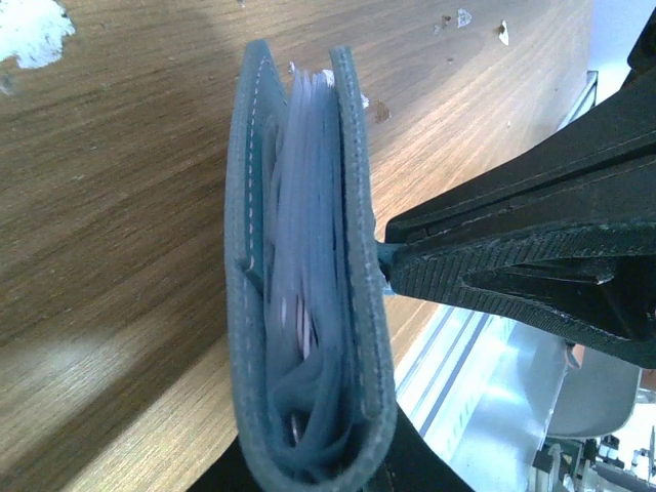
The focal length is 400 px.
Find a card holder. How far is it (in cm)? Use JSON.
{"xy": [315, 410], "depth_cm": 5.7}
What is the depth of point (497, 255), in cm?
8.1
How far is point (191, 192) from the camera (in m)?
0.10
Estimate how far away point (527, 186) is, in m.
0.08
